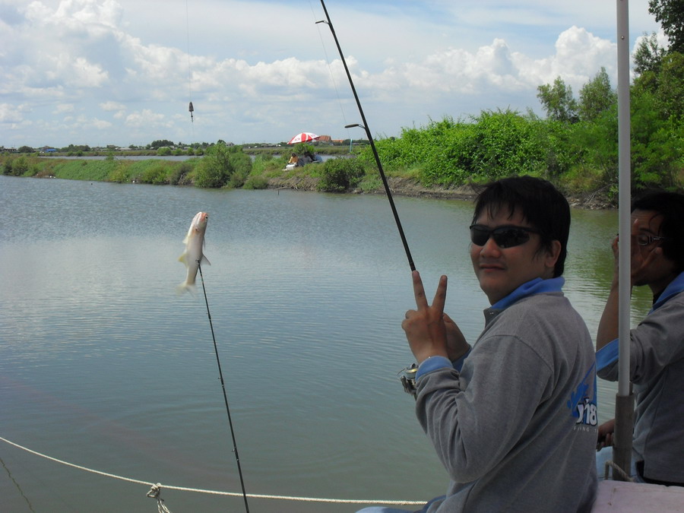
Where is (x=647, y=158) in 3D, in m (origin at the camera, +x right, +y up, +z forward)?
(8.95, 2.88, 20.41)

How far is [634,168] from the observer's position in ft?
68.0

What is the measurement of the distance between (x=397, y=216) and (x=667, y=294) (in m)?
1.02

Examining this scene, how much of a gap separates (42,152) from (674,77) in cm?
6204

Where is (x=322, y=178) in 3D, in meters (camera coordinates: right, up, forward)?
(-0.86, 3.45, 30.69)

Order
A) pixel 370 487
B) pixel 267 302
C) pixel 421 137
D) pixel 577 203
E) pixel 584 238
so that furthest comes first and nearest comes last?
pixel 421 137
pixel 577 203
pixel 584 238
pixel 267 302
pixel 370 487

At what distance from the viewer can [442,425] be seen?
1406 mm

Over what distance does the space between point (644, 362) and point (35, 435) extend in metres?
4.53

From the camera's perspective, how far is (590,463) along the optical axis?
1.58m

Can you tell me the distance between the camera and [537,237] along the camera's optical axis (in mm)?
1592

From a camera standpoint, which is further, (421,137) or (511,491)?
(421,137)

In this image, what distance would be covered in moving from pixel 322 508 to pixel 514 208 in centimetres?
302

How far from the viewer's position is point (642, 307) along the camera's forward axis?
8.76m

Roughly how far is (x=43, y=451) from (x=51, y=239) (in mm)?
10929

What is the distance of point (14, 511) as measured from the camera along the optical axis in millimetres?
4211

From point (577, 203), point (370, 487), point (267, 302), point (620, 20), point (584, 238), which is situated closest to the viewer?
point (620, 20)

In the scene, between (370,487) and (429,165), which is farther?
(429,165)

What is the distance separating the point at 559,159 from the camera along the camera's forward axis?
2480 cm

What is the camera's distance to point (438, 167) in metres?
28.5

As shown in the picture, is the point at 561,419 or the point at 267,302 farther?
the point at 267,302

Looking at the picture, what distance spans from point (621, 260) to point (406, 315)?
2.57ft

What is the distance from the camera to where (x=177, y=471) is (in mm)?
4680

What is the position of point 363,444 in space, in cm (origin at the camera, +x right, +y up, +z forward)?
(15, -134, 497)
